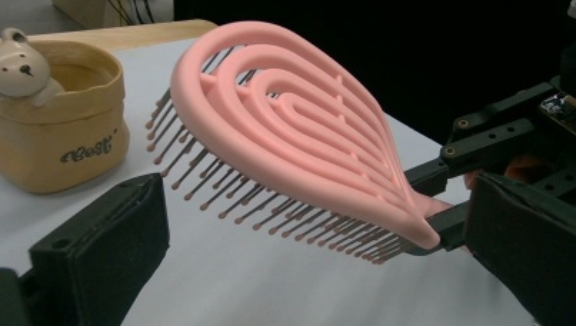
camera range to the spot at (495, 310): 25.1 cm
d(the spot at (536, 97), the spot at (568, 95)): 1.2 cm
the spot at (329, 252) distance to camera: 24.4 cm
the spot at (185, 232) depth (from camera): 21.9 cm
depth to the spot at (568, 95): 15.1 cm
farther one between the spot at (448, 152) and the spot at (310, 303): The spot at (310, 303)
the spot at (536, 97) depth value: 16.0 cm
